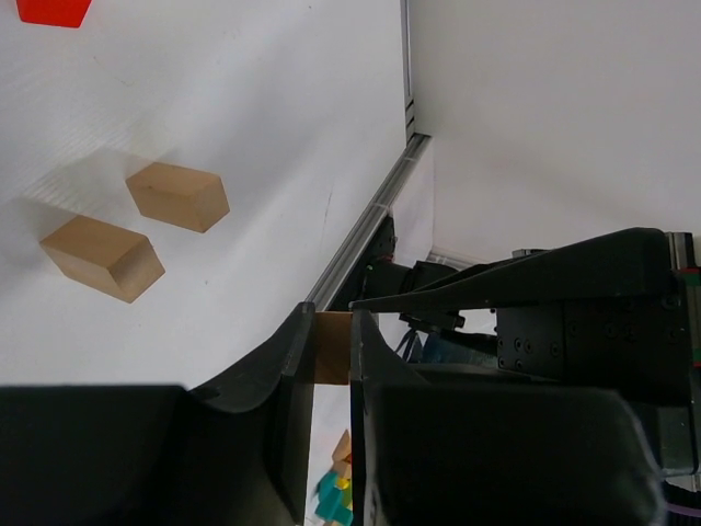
Query: Imagine wiping the image blank with a sideways stroke beginning at the left border. Does the tan cube at 179,196 vanish ahead of the centre point?
Result: yes
Query: To measure how far the tan cube at 179,196 is from the gripper, holding the tape's zero end at the tan cube at 179,196, which way would the tape run as seen from the camera, right or left?
Result: right
